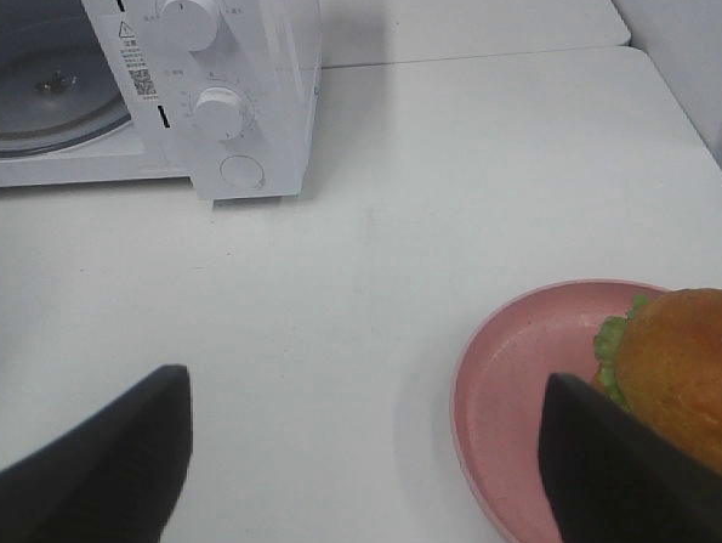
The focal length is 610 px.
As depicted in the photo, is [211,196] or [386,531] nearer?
[386,531]

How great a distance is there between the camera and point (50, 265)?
51.1 centimetres

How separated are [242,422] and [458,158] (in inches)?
11.94

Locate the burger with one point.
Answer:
(693, 373)

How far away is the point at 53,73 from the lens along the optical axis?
0.608 metres

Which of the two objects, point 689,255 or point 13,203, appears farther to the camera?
point 13,203

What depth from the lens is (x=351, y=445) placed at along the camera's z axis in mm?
382

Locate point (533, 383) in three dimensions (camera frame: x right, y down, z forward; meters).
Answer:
(0.110, 0.071, 0.390)

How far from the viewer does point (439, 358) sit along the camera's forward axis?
41.7cm

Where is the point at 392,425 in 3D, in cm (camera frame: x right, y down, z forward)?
(2.0, 9.8, 38.8)

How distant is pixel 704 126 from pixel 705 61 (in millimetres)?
57

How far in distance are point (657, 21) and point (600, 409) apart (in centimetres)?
64.3

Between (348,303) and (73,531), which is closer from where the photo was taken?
(73,531)

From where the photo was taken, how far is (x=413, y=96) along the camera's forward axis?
0.625 metres

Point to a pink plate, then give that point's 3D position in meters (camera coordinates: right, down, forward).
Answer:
[517, 409], at (0.097, 0.086, 0.378)

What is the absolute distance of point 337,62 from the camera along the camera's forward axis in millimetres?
683

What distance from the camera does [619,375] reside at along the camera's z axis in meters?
0.327

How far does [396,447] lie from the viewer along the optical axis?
14.92 inches

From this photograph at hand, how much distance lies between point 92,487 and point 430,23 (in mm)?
728
